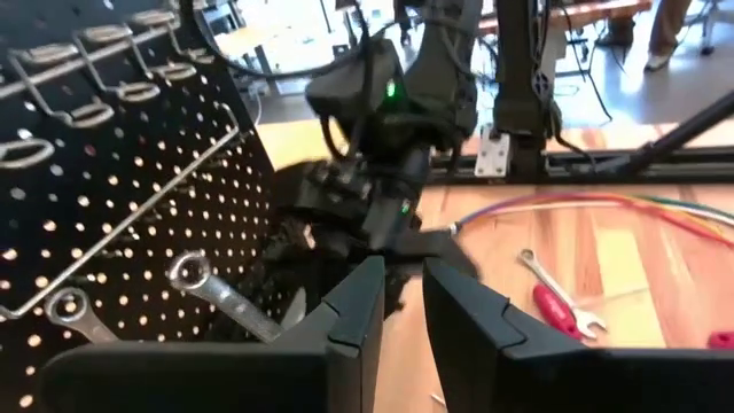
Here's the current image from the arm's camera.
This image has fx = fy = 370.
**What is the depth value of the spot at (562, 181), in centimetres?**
58.9 centimetres

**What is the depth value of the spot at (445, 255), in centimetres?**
21.9 centimetres

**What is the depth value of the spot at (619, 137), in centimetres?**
64.4 centimetres

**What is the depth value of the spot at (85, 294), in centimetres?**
25.5 centimetres

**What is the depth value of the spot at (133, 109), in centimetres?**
27.9 centimetres

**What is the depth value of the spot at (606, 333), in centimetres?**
39.6 centimetres

